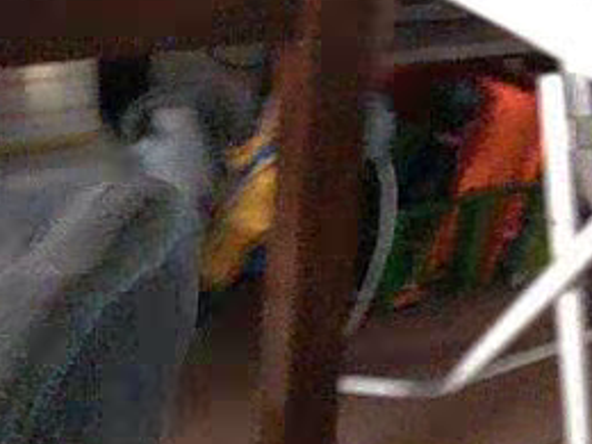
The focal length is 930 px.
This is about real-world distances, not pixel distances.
Q: What distance separates point (x=249, y=119) from point (x=119, y=269)?
A: 1121mm.
Q: What distance separates point (x=114, y=96) from point (x=570, y=119)?
A: 620mm.
Q: What distance separates point (x=14, y=140) from point (x=331, y=324)?
A: 510mm.
Q: Point (x=249, y=119) is how far from the camera?
A: 1194mm.
Q: Is the camera closer to point (x=114, y=96) than to point (x=331, y=324)? Return a boolean.
A: False
Q: farther from camera: point (x=108, y=315) or point (x=14, y=140)?
A: Point (x=14, y=140).
